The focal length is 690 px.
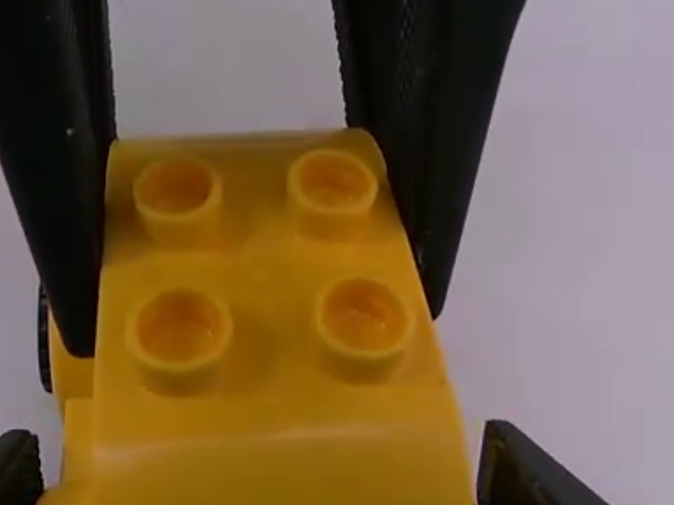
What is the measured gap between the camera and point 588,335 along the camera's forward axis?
15.3cm

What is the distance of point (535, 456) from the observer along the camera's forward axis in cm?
8.5

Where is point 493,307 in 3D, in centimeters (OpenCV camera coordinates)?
(3.3, 1.1, 15.2)

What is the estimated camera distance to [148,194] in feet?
0.245

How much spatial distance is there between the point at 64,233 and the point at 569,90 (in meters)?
0.171

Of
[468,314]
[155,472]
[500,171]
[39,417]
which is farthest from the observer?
[500,171]

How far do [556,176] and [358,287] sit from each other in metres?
0.124

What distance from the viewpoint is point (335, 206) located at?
0.248 feet

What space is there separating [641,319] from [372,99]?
0.310 ft

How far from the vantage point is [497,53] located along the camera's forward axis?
0.221ft

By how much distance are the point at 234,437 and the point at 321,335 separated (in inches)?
0.48

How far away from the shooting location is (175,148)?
0.262 feet

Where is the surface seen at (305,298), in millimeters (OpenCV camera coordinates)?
(-3, 5, 70)

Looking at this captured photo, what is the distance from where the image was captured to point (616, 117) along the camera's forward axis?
20.0 cm

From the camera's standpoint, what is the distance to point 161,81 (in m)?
0.171

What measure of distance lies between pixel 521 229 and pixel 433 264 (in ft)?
0.298

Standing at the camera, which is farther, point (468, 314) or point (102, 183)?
point (468, 314)

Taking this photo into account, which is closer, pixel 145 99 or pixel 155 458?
pixel 155 458

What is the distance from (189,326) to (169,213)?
0.013 metres

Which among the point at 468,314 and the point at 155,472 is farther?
the point at 468,314

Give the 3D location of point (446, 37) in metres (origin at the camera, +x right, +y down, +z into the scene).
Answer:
(0.010, -0.020, 0.066)

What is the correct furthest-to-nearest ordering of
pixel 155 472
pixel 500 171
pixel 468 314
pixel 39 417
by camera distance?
pixel 500 171 > pixel 468 314 > pixel 39 417 > pixel 155 472

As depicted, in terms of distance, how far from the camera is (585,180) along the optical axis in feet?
0.596
